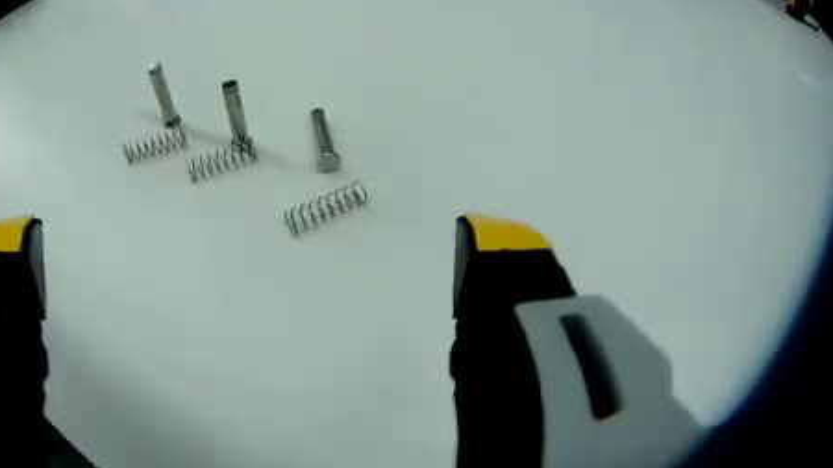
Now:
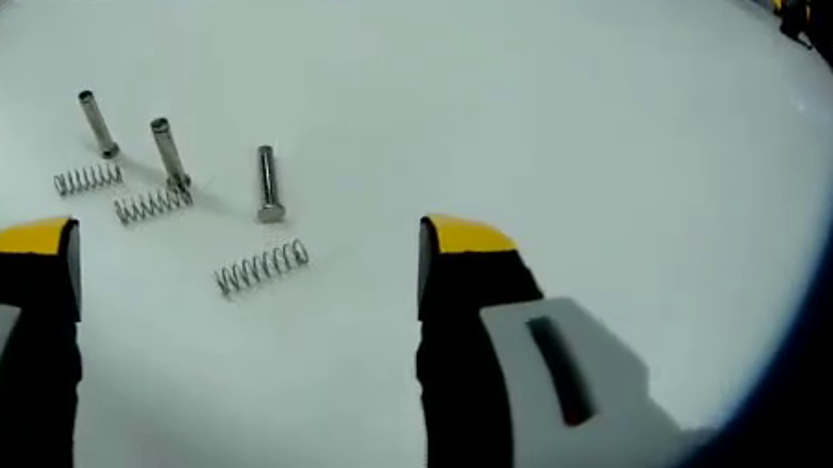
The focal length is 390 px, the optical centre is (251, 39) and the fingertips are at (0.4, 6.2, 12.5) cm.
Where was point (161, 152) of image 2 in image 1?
[229, 114]
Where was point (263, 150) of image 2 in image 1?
[315, 112]
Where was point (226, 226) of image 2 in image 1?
[288, 177]
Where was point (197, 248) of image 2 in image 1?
[263, 197]
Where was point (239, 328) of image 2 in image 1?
[304, 266]
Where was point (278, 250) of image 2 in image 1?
[340, 191]
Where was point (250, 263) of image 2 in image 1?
[316, 203]
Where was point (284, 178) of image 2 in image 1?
[336, 135]
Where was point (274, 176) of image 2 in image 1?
[328, 133]
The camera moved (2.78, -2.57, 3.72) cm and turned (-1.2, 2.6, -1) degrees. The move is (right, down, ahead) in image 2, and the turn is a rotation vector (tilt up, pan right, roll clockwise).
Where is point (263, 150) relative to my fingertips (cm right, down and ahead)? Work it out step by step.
Match in image 1: (315, 112)
Lens distortion: small
Without the rotation = (315, 112) rotated by (1.2, -2.6, 1) degrees = (296, 104)
Shift in y = 104 - 150 = -46 px
Pixels from centre = 104 - 39 = 65 px
Depth = (focal length · move down - pixels from centre · move ahead) / shift = (390 · (-2.57) - 65 · 3.72) / (-46) = (-1002.3 - 241.8) / (-46) = -1244.1 / (-46) = 27.0 cm
Right of the camera ≈ 0.8 cm
Down from the camera ≈ 7.9 cm
From the fingertips = (right, down, depth) - fingertips = (0.8, 7.9, 27.0) - (0.4, 6.2, 12.5) = (0.4, 1.7, 14.5) cm
Is that point where the fingertips would close? no
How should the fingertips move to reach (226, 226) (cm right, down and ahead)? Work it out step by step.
Match in image 1: (288, 177)
Lens distortion: too large to triangulate
Estimated depth ≈ 22.2 cm
Right of the camera ≈ -1.5 cm
Down from the camera ≈ 11.6 cm
From the fingertips = (right, down, depth) - fingertips = (-1.5, 11.6, 22.2) - (0.4, 6.2, 12.5) = (-1.9, 5.4, 9.7) cm
Is that point where the fingertips would close? no
